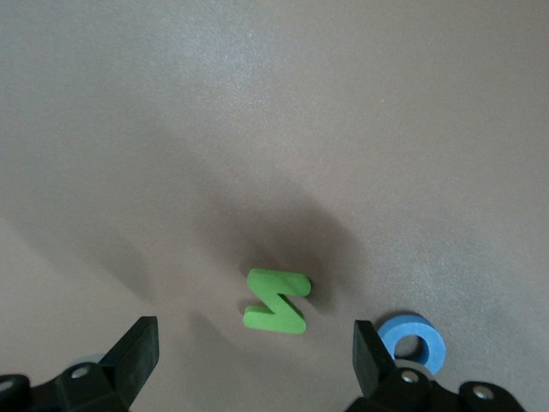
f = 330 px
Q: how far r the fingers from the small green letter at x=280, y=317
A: 0.6 in
